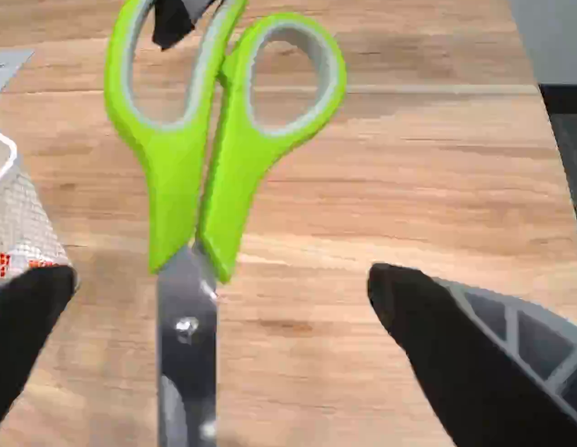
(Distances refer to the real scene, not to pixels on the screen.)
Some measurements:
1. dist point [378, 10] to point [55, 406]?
42.9 centimeters
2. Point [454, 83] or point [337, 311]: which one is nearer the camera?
point [337, 311]
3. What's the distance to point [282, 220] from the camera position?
28.5 centimeters
